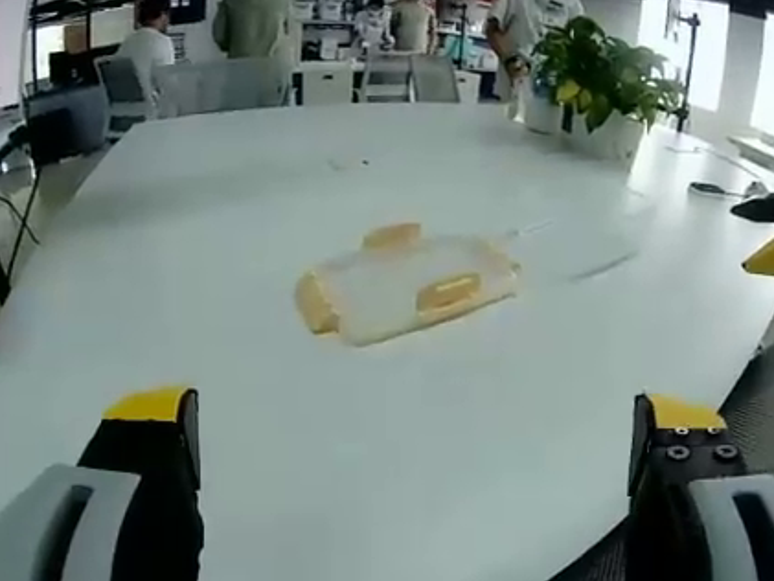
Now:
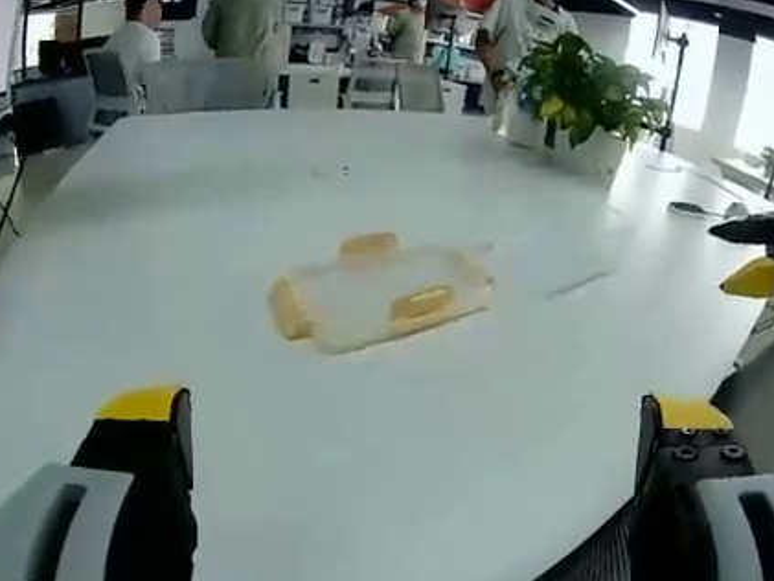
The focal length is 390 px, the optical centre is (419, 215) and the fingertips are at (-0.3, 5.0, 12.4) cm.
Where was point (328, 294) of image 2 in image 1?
[352, 287]
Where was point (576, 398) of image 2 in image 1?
[602, 383]
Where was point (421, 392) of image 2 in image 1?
[449, 381]
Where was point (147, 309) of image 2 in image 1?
[167, 312]
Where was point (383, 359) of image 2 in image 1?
[408, 350]
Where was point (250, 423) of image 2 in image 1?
[273, 419]
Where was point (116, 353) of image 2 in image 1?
[135, 357]
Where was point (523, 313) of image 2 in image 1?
[549, 298]
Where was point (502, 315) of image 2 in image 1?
[529, 301]
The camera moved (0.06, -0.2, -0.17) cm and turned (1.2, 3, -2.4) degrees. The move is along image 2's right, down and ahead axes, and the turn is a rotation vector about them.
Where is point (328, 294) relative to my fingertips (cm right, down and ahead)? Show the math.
Same point in image 1: (352, 287)
Lens distortion: small
With the camera's turn undone = (352, 287) rotated by (-1.2, -3, 2.4) degrees = (327, 293)
Parallax in x = 327 - 328 = -1 px, too small to triangulate
Depth by eye ≈ 32.7 cm
Right of the camera ≈ -7.9 cm
Down from the camera ≈ 6.8 cm
Offset = (right, down, depth) - fingertips = (-7.9, 6.8, 32.7) - (-0.3, 5.0, 12.4) = (-7.6, 1.8, 20.3) cm
Would the fingertips close on that exact spot? no
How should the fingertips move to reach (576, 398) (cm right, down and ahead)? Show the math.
Same point in image 1: (602, 383)
Lens distortion: too large to triangulate
Depth by eye ≈ 25.0 cm
Right of the camera ≈ 11.6 cm
Down from the camera ≈ 13.5 cm
Offset = (right, down, depth) - fingertips = (11.6, 13.5, 25.0) - (-0.3, 5.0, 12.4) = (11.9, 8.5, 12.6) cm
Would the fingertips close on that exact spot? no
